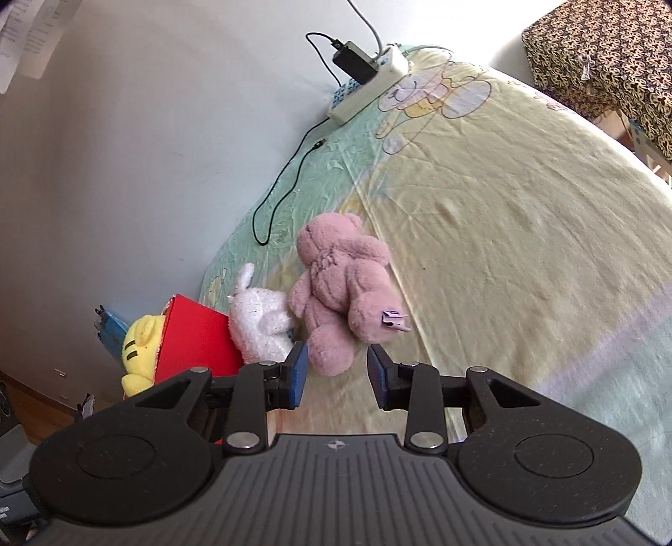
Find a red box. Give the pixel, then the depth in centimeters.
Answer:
[198,336], 31.4 centimeters

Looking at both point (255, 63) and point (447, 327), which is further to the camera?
point (255, 63)

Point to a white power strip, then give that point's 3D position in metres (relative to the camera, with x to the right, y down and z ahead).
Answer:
(370,93), at (0.051, -0.285, 0.439)

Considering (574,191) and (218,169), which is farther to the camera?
(218,169)

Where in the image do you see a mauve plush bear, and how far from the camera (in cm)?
(345, 290), 24.9 cm

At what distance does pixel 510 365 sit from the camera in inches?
5.93

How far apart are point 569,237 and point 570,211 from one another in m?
0.019

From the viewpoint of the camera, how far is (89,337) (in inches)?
40.13

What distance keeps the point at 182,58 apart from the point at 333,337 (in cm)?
59.8

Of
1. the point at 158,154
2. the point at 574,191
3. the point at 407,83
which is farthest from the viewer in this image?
the point at 158,154

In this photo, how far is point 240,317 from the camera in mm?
298

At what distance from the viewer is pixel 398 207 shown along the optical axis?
0.959 feet

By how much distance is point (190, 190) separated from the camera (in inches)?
26.30

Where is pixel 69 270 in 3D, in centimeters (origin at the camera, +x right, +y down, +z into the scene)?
(-90.4, -0.5, 76.4)

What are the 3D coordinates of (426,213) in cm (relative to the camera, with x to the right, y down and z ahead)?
(7.6, -5.1, 26.0)

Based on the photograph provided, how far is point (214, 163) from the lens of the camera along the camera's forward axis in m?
0.632

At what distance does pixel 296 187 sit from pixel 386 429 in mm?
440

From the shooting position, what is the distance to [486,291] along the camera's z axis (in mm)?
185

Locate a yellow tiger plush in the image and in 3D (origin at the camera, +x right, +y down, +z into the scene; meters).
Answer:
[141, 353], at (-0.198, 0.082, 0.263)

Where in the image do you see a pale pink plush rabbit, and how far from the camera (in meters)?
[261,324], 0.288 meters

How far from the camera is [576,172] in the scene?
0.156 metres

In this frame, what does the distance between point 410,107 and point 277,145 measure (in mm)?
354
